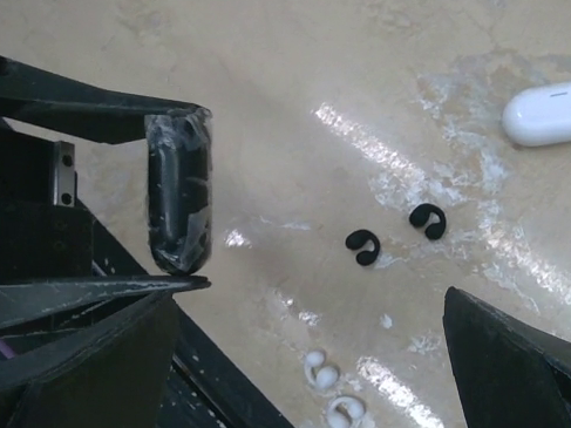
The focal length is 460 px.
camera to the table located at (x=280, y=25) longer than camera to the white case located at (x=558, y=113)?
Yes.
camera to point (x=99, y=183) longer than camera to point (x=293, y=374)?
Yes.
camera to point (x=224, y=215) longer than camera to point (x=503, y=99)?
Yes.
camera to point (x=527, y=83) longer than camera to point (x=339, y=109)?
No.
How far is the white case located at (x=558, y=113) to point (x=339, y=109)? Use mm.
About 157 mm.
